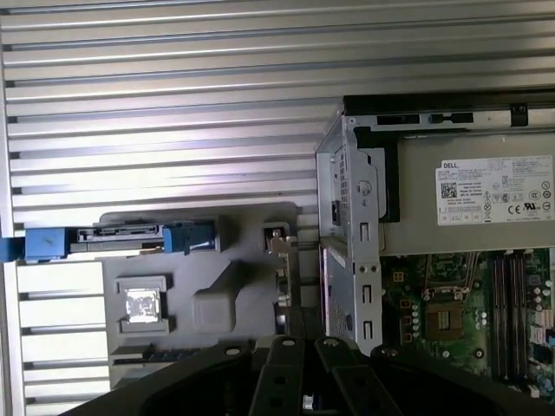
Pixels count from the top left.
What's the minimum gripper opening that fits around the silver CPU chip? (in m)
0.036
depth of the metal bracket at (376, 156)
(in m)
0.208
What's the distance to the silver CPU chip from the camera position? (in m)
0.363
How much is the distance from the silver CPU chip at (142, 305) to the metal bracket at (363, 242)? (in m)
0.263
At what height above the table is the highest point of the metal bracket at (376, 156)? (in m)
0.167
